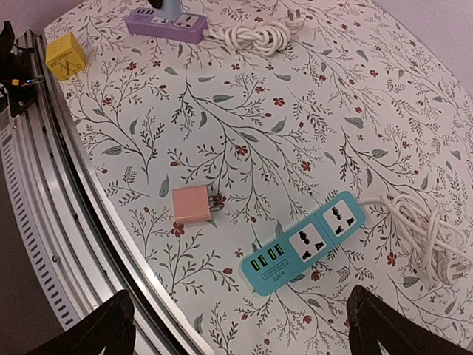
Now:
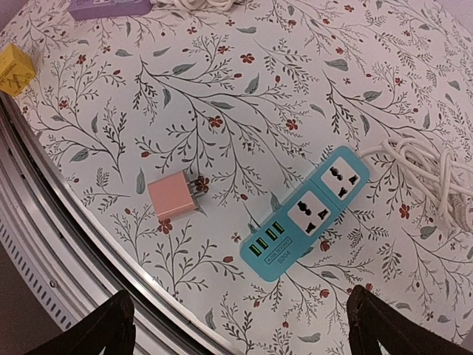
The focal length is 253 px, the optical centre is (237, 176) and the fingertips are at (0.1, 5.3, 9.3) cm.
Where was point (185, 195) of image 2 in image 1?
[204, 207]
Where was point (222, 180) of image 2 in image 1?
[237, 201]
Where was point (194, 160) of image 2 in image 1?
[216, 178]
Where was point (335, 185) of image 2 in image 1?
[334, 223]
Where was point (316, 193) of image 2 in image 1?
[317, 226]
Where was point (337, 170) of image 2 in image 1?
[338, 210]
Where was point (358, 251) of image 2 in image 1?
[344, 287]
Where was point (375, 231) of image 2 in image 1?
[362, 272]
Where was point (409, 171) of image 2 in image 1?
[401, 224]
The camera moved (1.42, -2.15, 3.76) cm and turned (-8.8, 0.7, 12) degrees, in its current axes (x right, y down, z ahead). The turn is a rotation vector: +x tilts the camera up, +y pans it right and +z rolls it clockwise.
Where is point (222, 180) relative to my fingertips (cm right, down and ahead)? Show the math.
In image 1: (237, 201)
Lens distortion: small
With the camera's turn undone = (237, 201) rotated by (8.8, -0.7, -12) degrees = (235, 162)
Shift in y = 162 - 180 = -18 px
Pixels from centre = 162 - 176 = -14 px
Depth = (focal length · move down - pixels from centre · move ahead) / shift = (253 · (-2.15) - (-14) · 3.76) / (-18) = (-543.95 - (-52.64)) / (-18) = -491.31 / (-18) = 27.3 cm
Right of the camera = (x - centre x) · depth / focal length = (222 - 237) · 27.3 / 253 = -1.6 cm
Down from the camera = (y - centre y) · depth / focal length = (180 - 176) · 27.3 / 253 = 0.4 cm
From the fingertips = (right, down, depth) - fingertips = (-1.6, 0.4, 27.3) - (0.1, 5.3, 9.3) = (-1.7, -4.9, 18.0) cm
Between the fingers? no
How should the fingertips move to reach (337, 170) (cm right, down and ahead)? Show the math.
In image 1: (338, 210)
Lens distortion: too large to triangulate
Depth ≈ 24.6 cm
Right of the camera ≈ 10.2 cm
Down from the camera ≈ -0.6 cm
From the fingertips = (right, down, depth) - fingertips = (10.2, -0.6, 24.6) - (0.1, 5.3, 9.3) = (10.1, -5.9, 15.3) cm
Between the fingers? no
